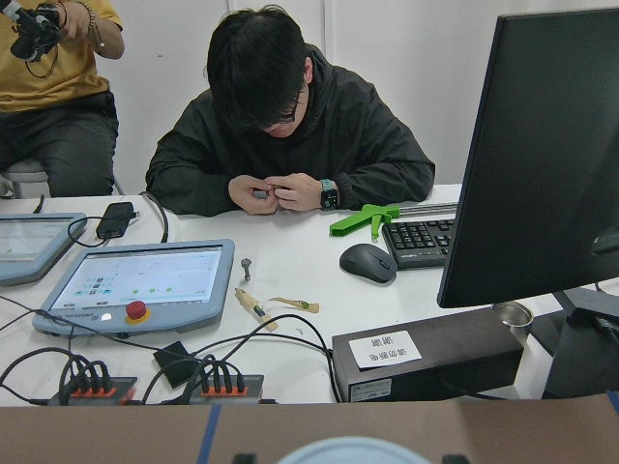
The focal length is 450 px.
How much deeper does point [377, 50] sit in the image than point [99, 242], in inches? Leave out the unit.

45.2

Which has more distance from the camera: point [205, 394] or point [88, 178]?

point [88, 178]

Camera-to-point [183, 283] range, in inches? Leave out the unit.

29.8

Of point [440, 325] and point [234, 300], which one is farther from the camera?

point [234, 300]

What's the length of the vector from point [183, 283] to point [377, 50], in inches? Leave out the unit.

66.8

